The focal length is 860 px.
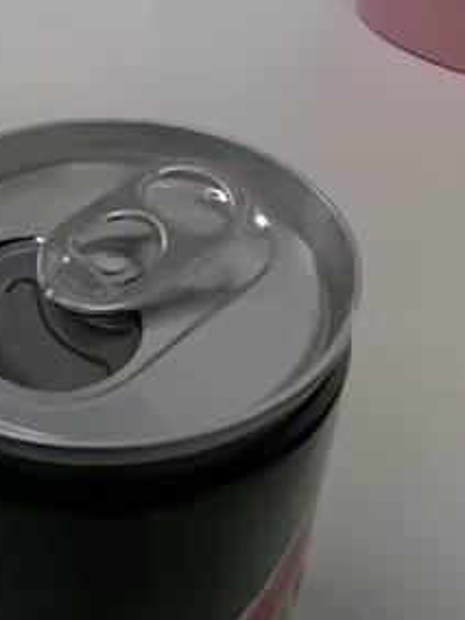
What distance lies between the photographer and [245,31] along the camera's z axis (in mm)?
372

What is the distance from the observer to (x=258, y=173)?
4.05 inches

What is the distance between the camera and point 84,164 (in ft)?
0.343

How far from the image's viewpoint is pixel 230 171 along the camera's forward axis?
0.103 meters

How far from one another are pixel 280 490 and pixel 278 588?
0.022 metres

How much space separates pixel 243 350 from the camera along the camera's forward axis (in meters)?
0.085

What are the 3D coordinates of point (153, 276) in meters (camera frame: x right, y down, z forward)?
(-0.008, -0.004, 0.090)

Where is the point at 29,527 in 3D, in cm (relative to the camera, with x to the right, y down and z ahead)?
(-1.8, 1.9, 7.8)

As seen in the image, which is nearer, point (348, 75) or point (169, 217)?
point (169, 217)

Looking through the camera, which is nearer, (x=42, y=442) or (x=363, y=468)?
(x=42, y=442)

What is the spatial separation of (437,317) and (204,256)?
162 millimetres

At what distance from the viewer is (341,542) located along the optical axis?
18.9 centimetres

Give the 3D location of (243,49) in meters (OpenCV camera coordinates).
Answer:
(0.005, -0.112, 0.358)

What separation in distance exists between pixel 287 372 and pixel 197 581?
2.2 centimetres

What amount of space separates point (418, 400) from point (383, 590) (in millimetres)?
52

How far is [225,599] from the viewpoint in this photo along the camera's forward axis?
0.093 meters

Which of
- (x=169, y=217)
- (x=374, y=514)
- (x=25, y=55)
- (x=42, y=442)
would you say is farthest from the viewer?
(x=25, y=55)

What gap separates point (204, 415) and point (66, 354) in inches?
0.61

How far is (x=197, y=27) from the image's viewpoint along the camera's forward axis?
0.372 meters

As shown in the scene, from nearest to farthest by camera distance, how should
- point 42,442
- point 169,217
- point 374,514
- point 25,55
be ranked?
point 42,442 → point 169,217 → point 374,514 → point 25,55

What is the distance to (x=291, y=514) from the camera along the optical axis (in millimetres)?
93
